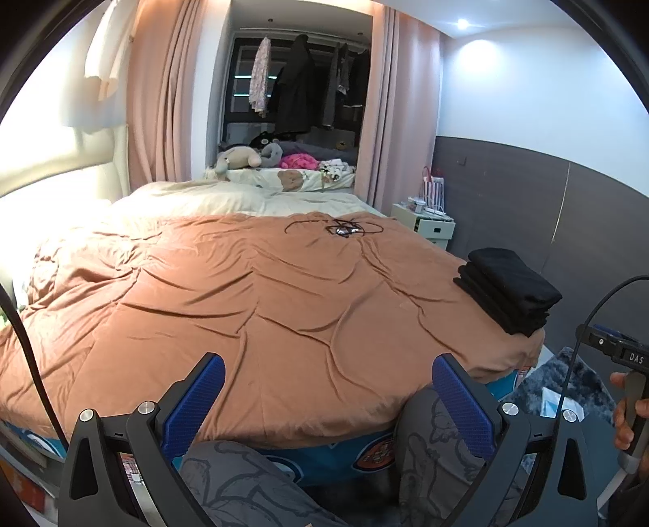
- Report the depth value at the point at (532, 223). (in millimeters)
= 1125
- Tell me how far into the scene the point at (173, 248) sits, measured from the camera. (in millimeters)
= 783
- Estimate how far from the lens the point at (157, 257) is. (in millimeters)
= 725
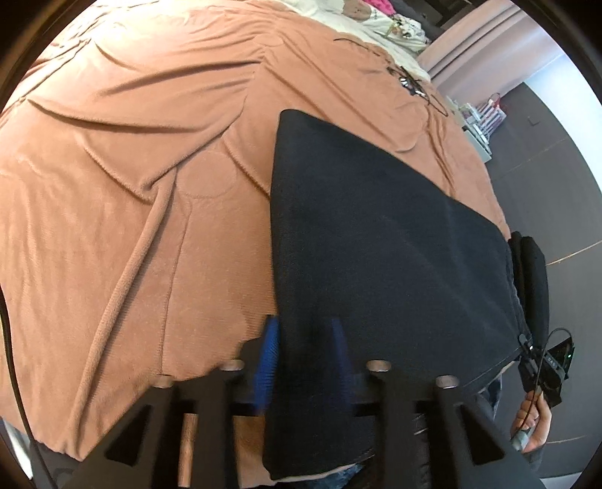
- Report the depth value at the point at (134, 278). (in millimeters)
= 118
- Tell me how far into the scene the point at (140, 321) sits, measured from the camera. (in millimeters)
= 115
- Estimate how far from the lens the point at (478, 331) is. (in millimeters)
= 207
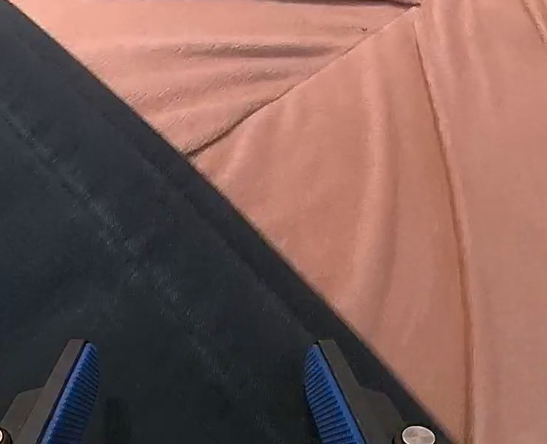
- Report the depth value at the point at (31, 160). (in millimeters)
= 168
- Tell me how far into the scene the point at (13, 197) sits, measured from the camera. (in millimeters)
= 160
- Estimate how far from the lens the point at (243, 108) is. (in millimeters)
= 237
